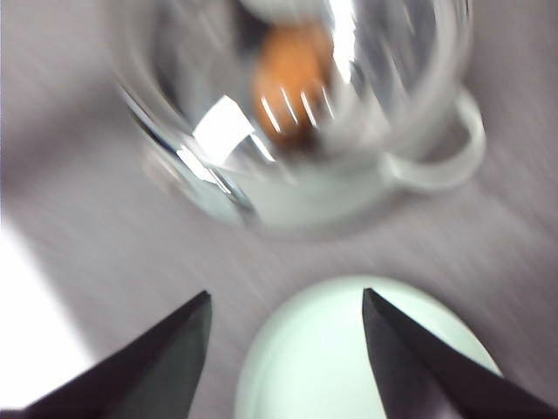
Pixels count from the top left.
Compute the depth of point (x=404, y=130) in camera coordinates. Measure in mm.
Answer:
243 mm or so.
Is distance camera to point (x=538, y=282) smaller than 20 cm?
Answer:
no
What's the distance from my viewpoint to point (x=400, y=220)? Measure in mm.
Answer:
Looks like 364 mm.
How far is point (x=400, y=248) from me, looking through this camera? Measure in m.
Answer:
That's 0.356 m.
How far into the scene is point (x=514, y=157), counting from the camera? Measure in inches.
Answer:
Roughly 15.0 in.
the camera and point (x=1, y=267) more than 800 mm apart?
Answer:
no
